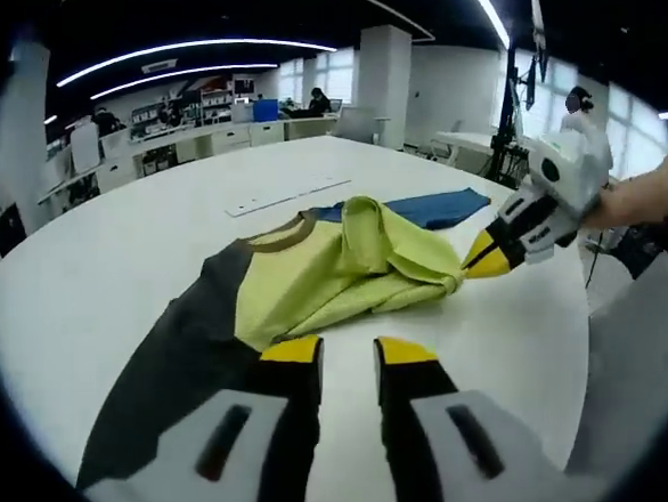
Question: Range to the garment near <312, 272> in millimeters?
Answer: approximately 261 mm

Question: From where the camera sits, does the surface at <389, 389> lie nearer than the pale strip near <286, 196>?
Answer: yep

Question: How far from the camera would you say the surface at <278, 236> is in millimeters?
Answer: approximately 335 mm

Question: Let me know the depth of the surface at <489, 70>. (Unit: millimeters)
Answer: approximately 2779 mm

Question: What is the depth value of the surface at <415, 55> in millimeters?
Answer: approximately 3558 mm

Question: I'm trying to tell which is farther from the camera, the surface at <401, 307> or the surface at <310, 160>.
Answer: the surface at <310, 160>

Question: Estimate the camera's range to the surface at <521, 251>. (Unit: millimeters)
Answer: approximately 176 mm

